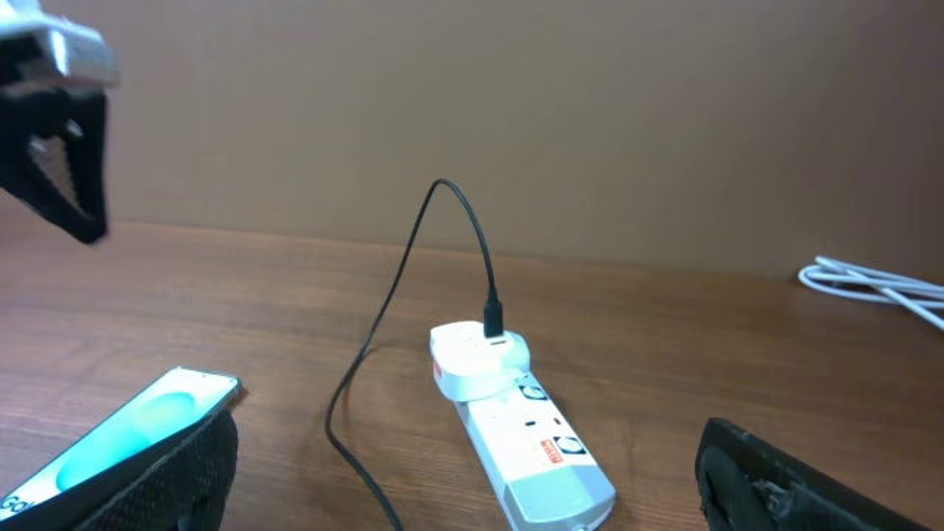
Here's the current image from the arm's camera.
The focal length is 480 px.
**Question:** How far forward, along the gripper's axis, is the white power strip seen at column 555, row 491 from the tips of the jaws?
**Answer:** 5.0in

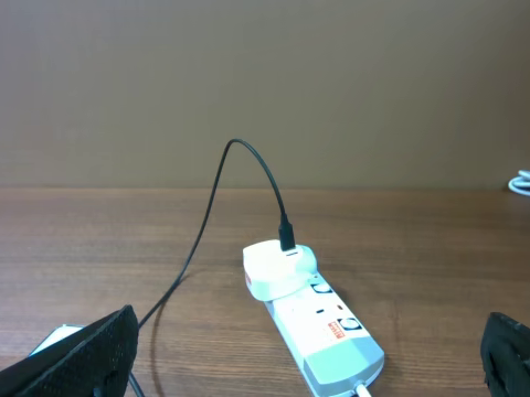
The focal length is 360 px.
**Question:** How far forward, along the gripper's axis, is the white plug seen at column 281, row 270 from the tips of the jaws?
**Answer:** 8.2in

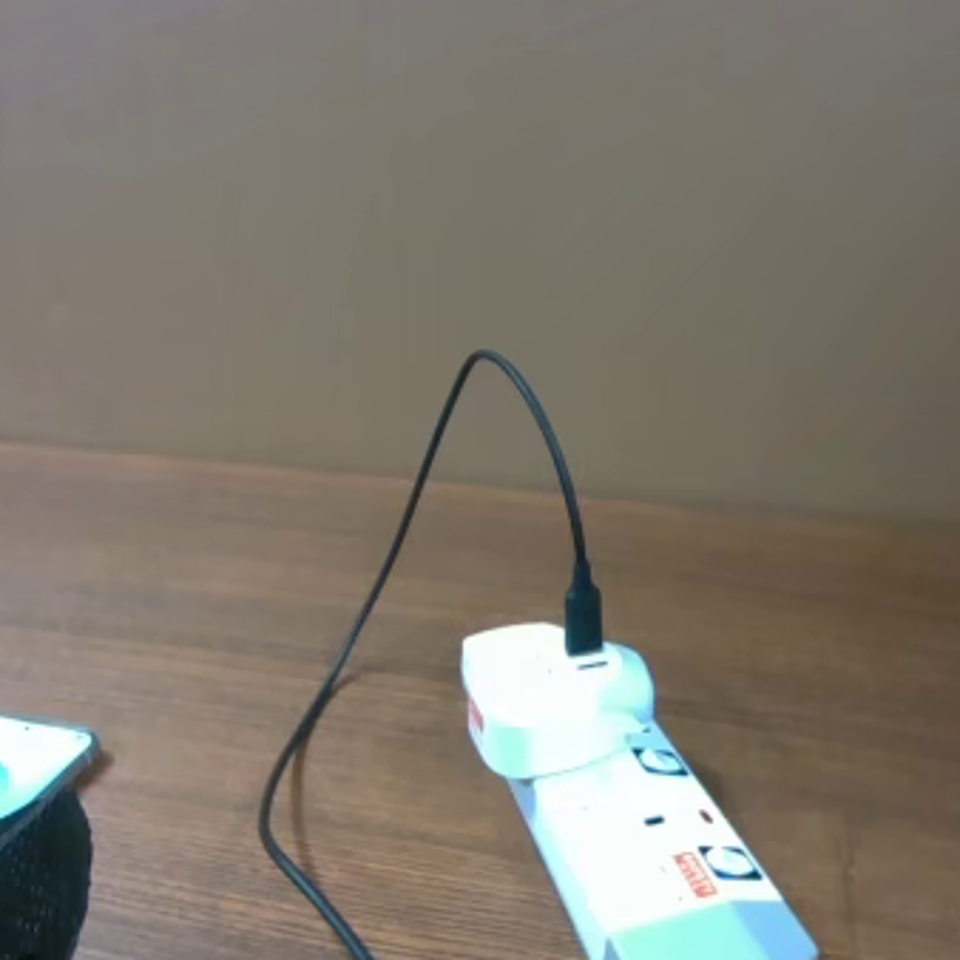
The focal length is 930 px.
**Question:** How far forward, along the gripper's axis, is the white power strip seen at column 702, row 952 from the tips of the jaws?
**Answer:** 4.9in

